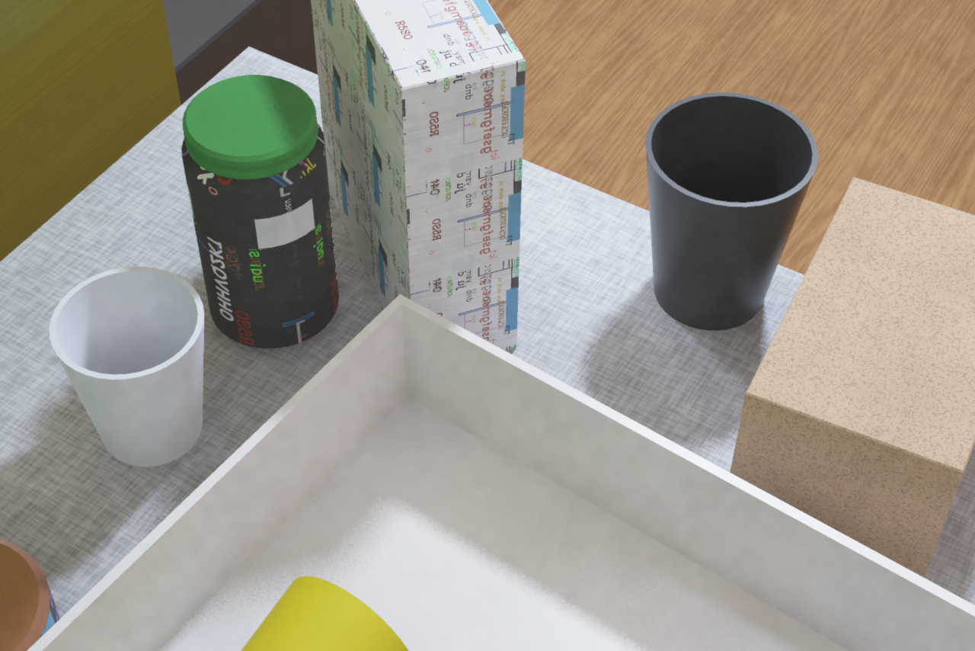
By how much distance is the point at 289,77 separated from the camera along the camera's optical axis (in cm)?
101.9

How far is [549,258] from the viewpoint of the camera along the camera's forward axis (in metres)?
0.910

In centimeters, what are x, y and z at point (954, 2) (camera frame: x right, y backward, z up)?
(77.2, -261.5, 53.4)

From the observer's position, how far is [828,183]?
2316mm

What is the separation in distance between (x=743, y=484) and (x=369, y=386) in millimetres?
198

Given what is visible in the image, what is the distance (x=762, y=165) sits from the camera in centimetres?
86.1

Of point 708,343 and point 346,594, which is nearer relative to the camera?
point 346,594

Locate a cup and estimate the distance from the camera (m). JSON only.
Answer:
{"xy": [718, 238], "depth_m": 0.808}

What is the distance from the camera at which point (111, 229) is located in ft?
3.032

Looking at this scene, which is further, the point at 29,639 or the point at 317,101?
the point at 317,101

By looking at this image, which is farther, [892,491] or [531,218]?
[531,218]

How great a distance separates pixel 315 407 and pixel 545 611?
146 millimetres

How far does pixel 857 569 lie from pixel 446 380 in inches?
8.93

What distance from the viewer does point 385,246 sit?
0.830m

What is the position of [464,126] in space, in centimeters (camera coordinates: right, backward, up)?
(-1.1, -73.3, 9.2)

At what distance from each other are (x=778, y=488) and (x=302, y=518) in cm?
23.3

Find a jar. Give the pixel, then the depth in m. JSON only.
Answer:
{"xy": [261, 210], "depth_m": 0.779}

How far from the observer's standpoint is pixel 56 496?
0.795 m

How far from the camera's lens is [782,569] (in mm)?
727
